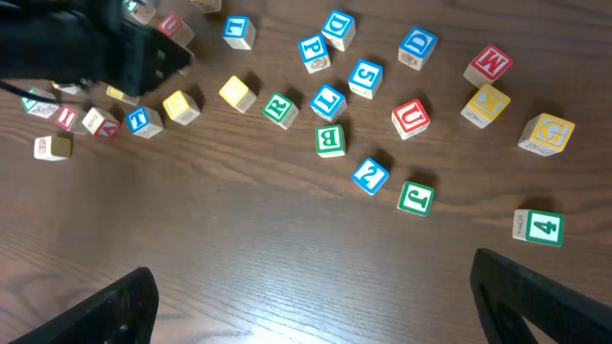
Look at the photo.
Compared with the spot now at the image centre, does the green-framed cube at pixel <415, 202> slip out of the picture earlier or later when the camera turns left?

earlier

Sorting the block at pixel <547, 133> and the green-framed cube at pixel <415, 202> by pixel x in descending order, which comes first, the block at pixel <547, 133> or the green-framed cube at pixel <415, 202>?

the block

Which side of the block at pixel <547, 133> is its near side to the gripper, right or left, as the camera sees it?

left

